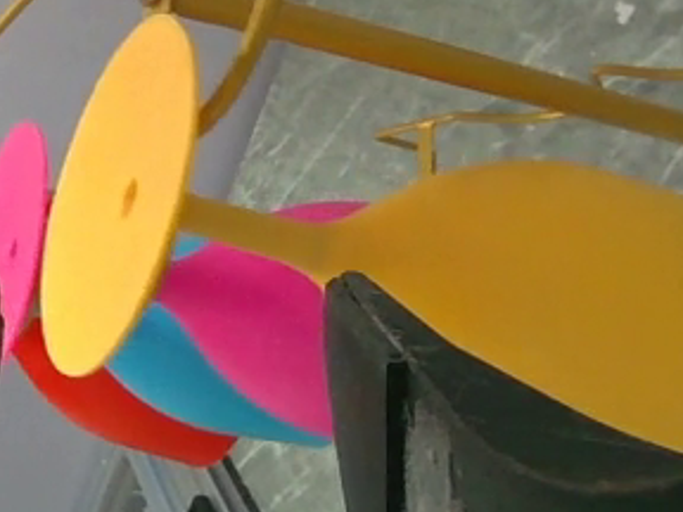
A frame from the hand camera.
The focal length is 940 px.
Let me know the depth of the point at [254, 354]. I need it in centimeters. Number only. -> 28.0
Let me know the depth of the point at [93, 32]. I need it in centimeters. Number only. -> 74.4
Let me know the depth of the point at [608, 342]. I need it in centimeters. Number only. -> 22.1
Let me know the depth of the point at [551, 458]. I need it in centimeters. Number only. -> 7.6
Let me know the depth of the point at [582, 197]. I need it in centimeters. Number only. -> 23.2
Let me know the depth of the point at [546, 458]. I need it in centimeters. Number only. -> 7.6
